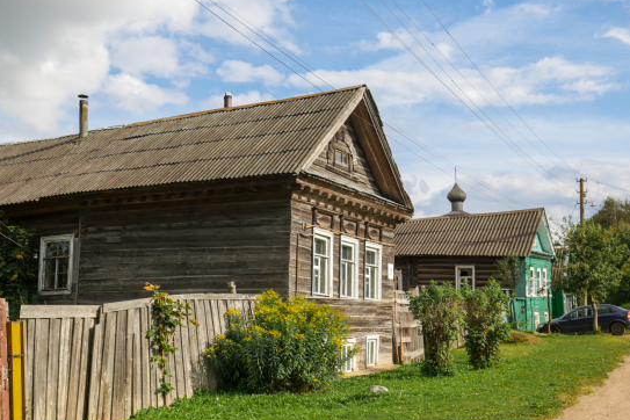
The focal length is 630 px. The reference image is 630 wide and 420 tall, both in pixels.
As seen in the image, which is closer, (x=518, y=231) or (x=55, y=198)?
(x=55, y=198)

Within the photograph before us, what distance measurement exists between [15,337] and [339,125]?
10.3m

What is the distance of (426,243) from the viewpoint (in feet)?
115

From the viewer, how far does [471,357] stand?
1490 cm

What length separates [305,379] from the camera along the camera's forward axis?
37.4ft

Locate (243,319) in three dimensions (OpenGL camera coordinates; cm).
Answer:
(-140, -213, -1212)

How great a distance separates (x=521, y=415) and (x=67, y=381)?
20.4 feet

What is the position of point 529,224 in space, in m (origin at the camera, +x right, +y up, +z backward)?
(11.43, -0.78, -33.96)

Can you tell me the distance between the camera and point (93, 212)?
16640 mm

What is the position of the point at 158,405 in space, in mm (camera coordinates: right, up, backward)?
(-2461, -3071, -9742)

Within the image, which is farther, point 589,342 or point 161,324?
point 589,342

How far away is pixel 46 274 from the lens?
17260mm

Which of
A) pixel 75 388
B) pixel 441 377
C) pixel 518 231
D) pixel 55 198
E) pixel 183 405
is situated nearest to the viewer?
pixel 75 388

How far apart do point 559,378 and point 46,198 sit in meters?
13.3

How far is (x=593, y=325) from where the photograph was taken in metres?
28.9

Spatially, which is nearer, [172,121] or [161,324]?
[161,324]

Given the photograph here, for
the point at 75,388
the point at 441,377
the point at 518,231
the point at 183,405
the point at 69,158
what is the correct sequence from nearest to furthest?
the point at 75,388, the point at 183,405, the point at 441,377, the point at 69,158, the point at 518,231

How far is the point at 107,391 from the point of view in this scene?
28.8ft

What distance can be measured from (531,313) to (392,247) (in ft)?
55.7

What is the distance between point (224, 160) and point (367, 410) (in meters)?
8.10

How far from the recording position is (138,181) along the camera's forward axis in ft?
51.9

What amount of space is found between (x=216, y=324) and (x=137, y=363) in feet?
7.58

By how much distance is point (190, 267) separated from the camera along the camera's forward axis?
15.2m
